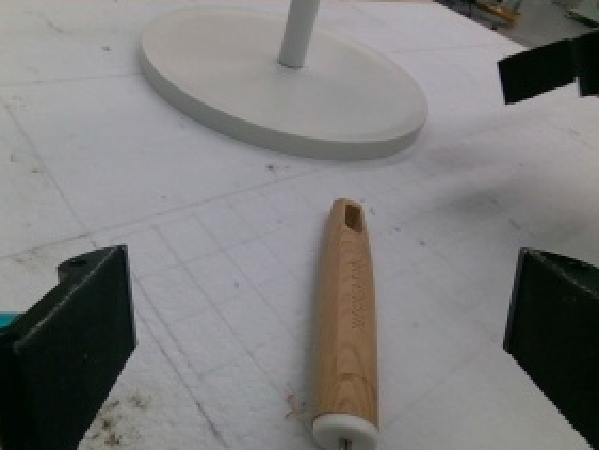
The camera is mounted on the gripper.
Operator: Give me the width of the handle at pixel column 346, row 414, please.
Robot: Measured across, the handle at pixel column 346, row 414 comes to 2.1 cm.
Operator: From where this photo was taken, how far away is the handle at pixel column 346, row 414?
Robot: From the viewpoint of this photo, the handle at pixel column 346, row 414 is 13.6 cm away.
